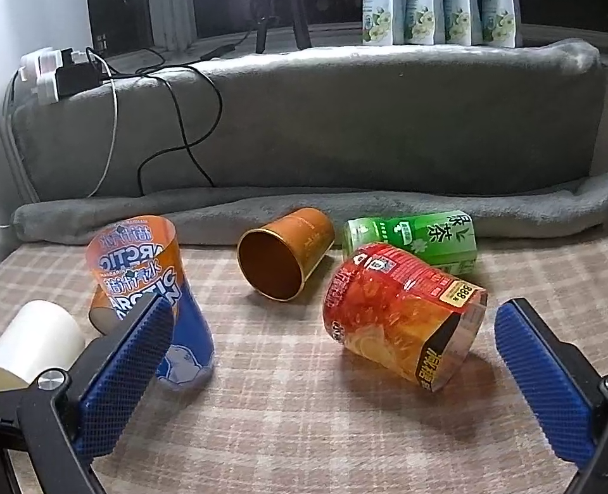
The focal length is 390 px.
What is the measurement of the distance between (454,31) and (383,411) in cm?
52.7

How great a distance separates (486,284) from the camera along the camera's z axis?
0.345m

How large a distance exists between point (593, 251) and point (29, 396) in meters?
0.467

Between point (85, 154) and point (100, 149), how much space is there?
0.105 feet

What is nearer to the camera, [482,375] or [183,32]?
[482,375]

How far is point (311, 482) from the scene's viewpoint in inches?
8.41

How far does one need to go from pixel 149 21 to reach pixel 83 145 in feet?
2.568

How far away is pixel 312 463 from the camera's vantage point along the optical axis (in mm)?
226

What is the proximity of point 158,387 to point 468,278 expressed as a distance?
29.7 centimetres

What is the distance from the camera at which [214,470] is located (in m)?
0.226

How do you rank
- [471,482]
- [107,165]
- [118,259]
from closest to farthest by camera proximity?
[471,482] → [118,259] → [107,165]

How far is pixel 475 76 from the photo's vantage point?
35.9 cm

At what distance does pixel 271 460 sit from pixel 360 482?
0.193 feet

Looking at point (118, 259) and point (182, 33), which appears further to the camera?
point (182, 33)

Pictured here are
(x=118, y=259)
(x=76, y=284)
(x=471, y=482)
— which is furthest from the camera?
(x=76, y=284)

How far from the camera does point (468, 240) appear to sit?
0.331 m

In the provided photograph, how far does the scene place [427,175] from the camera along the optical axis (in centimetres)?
43.2

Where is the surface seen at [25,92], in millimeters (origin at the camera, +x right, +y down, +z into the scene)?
(-479, -235, 496)

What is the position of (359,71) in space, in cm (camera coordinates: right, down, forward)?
(5.8, -18.4, 37.9)

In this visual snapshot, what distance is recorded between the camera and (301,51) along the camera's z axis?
412mm

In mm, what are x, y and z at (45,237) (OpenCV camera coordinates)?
(-388, 1, 495)

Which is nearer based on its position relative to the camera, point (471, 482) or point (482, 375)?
point (471, 482)

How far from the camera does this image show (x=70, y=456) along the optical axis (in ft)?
0.171
